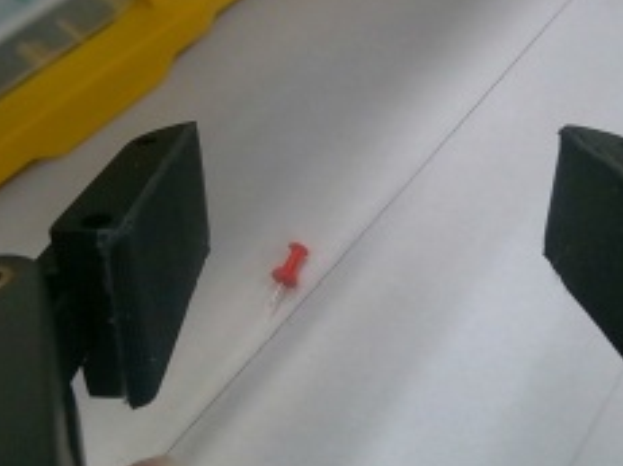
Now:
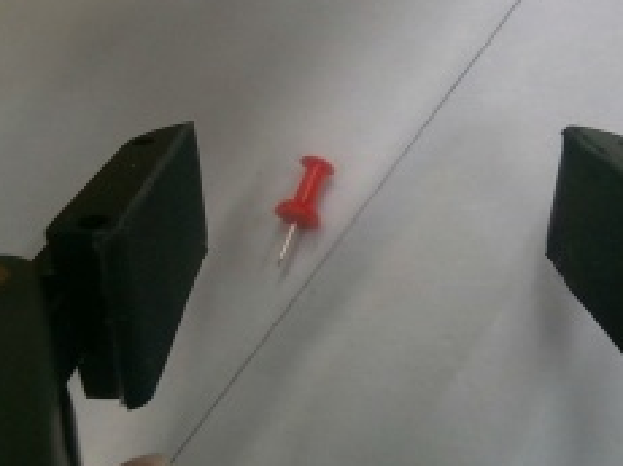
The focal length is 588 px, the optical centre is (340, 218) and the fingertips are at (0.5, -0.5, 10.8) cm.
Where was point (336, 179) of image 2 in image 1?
[310, 257]
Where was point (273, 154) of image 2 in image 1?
[270, 241]
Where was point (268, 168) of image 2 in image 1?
[266, 249]
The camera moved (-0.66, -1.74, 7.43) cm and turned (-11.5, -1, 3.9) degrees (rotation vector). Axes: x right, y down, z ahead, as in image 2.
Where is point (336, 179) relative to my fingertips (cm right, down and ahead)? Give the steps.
In image 1: (310, 257)
Lens distortion: small
Without the rotation = (310, 257) rotated by (11.5, 1, -3.9) degrees = (319, 140)
Disparity in y = 140 − 179 = -39 px
Pixels from centre = 140 − 218 = -78 px
Depth = (focal length × move down − pixels from centre × move ahead) / disparity = (588 × (-1.74) − (-78) × 7.43) / (-39) = (-1023.12 − (-579.54)) / (-39) = -443.58 / (-39) = 11.4 cm
Right of the camera = (x − centre x) × depth / focal length = (336 − 340) × 11.4 / 588 = -0.1 cm
Down from the camera = (y − centre y) × depth / focal length = (179 − 218) × 11.4 / 588 = -0.8 cm
From the fingertips = (right, down, depth) − fingertips = (-0.1, -0.8, 11.4) − (0.5, -0.5, 10.8) = (-0.6, -0.3, 0.6) cm
Would closing now pinch that exact spot? maybe
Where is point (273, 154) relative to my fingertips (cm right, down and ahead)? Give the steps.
In image 1: (270, 241)
Lens distortion: small
Without the rotation = (270, 241) rotated by (11.5, 1, -3.9) degrees = (277, 127)
Disparity in y = 127 − 154 = -27 px
Pixels from centre = 127 − 218 = -91 px
Depth = (focal length × move down − pixels from centre × move ahead) / disparity = (588 × (-1.74) − (-91) × 7.43) / (-27) = (-1023.12 − (-676.13)) / (-27) = -346.99 / (-27) = 12.9 cm
Right of the camera = (x − centre x) × depth / focal length = (273 − 340) × 12.9 / 588 = -1.5 cm
Down from the camera = (y − centre y) × depth / focal length = (154 − 218) × 12.9 / 588 = -1.4 cm
From the fingertips = (right, down, depth) − fingertips = (-1.5, -1.4, 12.9) − (0.5, -0.5, 10.8) = (-2.0, -0.9, 2.1) cm
Would closing now pinch that exact spot? no
